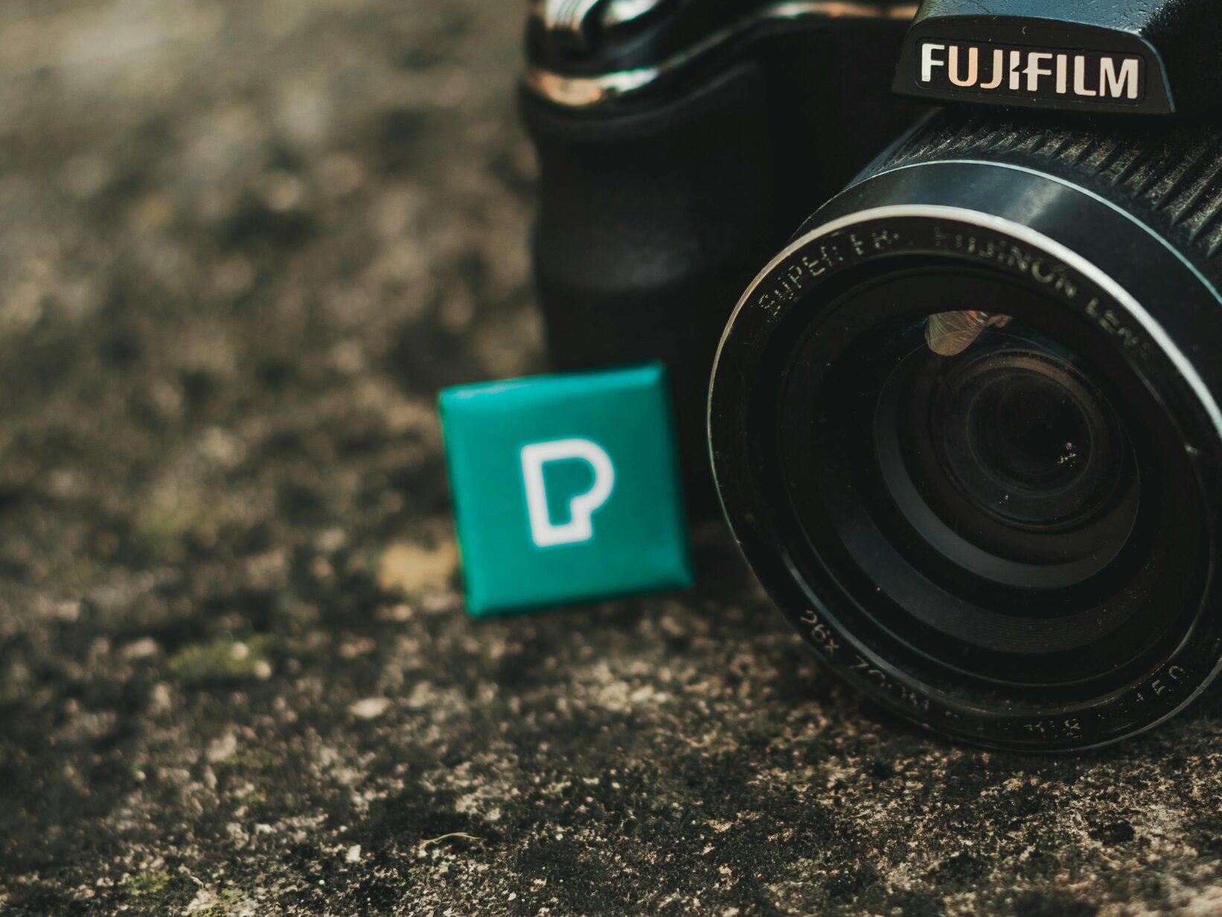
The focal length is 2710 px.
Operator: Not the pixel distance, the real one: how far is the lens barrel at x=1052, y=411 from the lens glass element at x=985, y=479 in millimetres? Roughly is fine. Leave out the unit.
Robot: 13
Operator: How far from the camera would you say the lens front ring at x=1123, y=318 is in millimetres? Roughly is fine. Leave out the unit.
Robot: 258
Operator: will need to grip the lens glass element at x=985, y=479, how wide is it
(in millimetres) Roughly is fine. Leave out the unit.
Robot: 51
